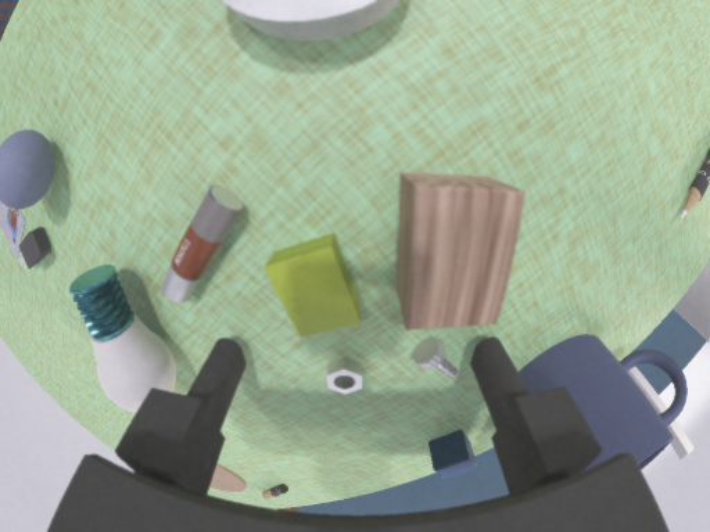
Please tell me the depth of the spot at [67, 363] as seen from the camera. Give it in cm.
15.2 centimeters.
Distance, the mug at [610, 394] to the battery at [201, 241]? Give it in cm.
19.0 centimeters.
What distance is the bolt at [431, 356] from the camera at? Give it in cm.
11.2 centimeters.
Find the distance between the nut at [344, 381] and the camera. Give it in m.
0.131 meters.
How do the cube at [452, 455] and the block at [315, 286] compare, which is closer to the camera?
The block.
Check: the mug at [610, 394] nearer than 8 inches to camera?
Yes.
